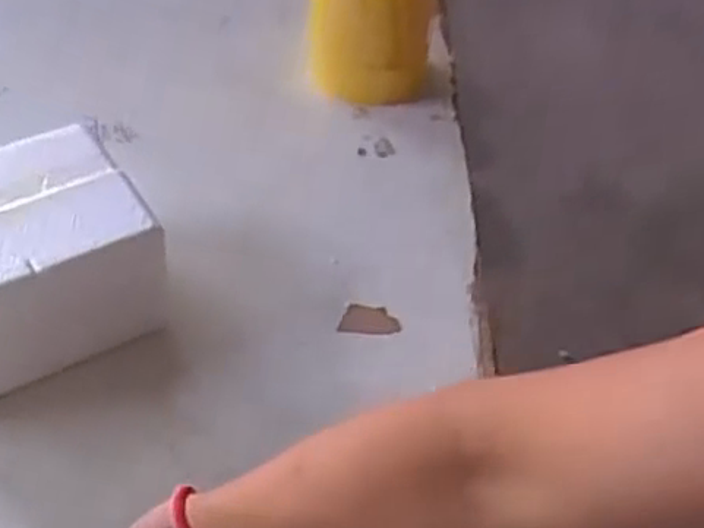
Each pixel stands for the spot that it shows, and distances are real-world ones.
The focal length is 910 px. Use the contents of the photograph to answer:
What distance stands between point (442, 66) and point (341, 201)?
248mm

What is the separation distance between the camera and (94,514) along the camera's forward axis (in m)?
0.648

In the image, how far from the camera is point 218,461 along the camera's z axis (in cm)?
69.4

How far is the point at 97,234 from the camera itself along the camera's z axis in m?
0.677

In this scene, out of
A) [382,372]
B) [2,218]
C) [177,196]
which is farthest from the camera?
[177,196]

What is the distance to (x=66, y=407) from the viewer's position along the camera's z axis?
69.1cm

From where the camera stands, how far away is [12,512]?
0.637 metres

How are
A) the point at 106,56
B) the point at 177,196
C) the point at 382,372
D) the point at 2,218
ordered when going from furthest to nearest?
the point at 106,56, the point at 177,196, the point at 382,372, the point at 2,218

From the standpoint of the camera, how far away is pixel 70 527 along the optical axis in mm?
639

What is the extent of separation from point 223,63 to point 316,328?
1.643 ft

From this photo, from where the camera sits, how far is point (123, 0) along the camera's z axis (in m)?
1.148

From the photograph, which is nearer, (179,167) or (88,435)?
(88,435)

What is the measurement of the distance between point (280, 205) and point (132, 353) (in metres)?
0.273

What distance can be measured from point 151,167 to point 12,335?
26.2 cm

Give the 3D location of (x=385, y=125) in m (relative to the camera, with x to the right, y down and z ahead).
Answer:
(0.037, -0.156, 1.028)

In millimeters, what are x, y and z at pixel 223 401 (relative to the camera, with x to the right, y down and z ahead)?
(-102, 109, 714)

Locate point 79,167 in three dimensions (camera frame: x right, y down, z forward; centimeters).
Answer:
(-22.2, -7.9, 72.9)

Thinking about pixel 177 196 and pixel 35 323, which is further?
pixel 177 196

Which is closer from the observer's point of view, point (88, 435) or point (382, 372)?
point (88, 435)

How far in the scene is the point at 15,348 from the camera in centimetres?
67.8

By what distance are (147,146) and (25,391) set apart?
0.329 metres

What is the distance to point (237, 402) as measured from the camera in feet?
2.351
